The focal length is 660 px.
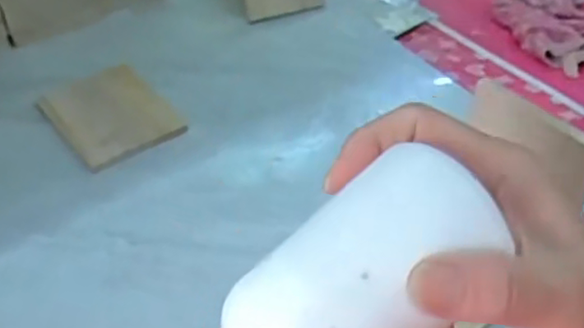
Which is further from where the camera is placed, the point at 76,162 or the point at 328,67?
the point at 328,67

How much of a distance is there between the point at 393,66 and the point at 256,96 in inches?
5.69

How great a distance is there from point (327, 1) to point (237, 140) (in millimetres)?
255

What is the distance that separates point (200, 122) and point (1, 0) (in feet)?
0.747

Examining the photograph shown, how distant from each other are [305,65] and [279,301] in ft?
1.369

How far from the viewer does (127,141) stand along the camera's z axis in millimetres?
529

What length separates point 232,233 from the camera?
1.549ft

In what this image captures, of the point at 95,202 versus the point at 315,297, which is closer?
the point at 315,297

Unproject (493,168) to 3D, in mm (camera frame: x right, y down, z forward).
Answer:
(76, 2, 249)

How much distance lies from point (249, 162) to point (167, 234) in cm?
10.0

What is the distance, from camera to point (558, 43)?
2.187 feet

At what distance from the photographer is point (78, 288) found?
17.03 inches

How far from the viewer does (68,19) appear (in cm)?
66.0

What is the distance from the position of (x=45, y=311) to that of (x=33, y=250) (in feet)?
0.174

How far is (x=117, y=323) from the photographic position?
1.353 ft

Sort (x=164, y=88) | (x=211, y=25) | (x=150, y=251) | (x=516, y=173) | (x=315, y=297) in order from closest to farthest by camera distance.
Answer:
(x=315, y=297) < (x=516, y=173) < (x=150, y=251) < (x=164, y=88) < (x=211, y=25)

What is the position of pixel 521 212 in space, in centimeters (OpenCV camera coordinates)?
(8.3, 1.8, 24.1)

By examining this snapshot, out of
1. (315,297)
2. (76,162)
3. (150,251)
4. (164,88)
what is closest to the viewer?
(315,297)

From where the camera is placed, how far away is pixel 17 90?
1.919 ft

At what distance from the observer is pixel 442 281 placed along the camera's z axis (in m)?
0.206

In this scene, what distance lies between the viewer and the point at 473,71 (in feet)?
2.156

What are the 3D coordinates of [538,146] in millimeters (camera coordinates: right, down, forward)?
(144, -10, 387)
